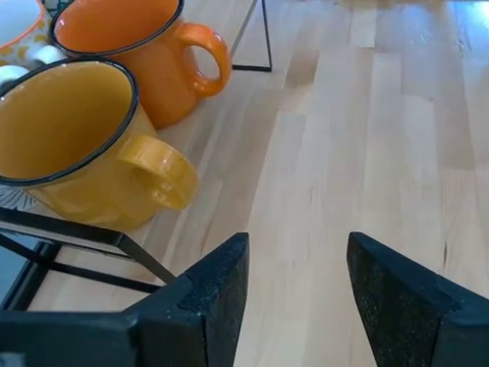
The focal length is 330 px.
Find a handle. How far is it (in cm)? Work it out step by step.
Position in the image: (147, 152)
Endpoints: (133, 137), (189, 201)
Span in the image = sqrt((189 - 133)^2 + (201 - 137)^2) = 85 px
Physical span ≈ 5.7 cm
Distance from the camera = focal length * physical span / span in the image = 330 * 5.7 / 85 = 22.1 cm
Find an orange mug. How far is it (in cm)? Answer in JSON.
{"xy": [136, 32], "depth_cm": 31.5}
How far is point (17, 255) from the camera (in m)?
0.415
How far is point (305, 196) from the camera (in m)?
0.436
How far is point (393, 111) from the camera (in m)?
0.497
